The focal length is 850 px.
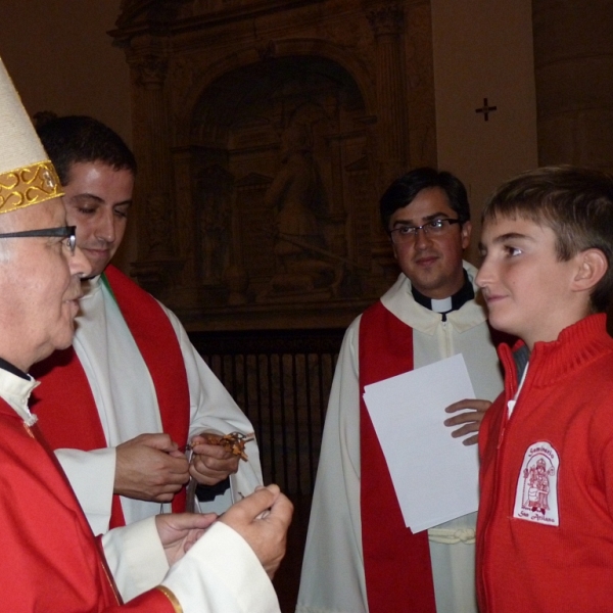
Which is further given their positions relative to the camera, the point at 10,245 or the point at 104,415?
the point at 104,415

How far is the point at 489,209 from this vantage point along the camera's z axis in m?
2.14

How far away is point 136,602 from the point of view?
1337 millimetres

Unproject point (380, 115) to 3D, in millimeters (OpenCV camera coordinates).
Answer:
(726, -1867, 8297)

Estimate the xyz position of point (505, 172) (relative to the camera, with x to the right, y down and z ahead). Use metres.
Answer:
(1.73, -1.17, 7.38)

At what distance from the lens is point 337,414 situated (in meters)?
3.30

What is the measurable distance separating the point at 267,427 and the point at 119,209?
19.4 ft

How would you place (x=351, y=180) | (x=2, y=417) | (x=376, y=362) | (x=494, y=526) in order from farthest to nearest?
(x=351, y=180) → (x=376, y=362) → (x=494, y=526) → (x=2, y=417)

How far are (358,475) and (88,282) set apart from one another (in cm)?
125

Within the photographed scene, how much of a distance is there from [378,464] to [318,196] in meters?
6.81

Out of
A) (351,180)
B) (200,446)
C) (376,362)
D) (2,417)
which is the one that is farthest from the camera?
(351,180)

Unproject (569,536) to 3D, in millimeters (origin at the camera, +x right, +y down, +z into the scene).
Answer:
(551, 482, 1772)

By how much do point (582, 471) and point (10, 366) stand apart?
115 cm

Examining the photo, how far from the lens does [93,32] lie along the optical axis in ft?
32.6

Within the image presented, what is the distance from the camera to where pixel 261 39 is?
29.9 feet

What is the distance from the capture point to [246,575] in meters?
1.43

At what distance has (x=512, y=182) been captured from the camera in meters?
2.12

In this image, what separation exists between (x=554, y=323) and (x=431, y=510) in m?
1.18

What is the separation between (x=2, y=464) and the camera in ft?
4.27

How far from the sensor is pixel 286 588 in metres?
5.12

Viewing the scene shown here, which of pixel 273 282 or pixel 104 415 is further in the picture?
pixel 273 282

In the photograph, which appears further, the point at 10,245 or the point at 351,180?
the point at 351,180

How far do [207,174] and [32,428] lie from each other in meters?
8.71
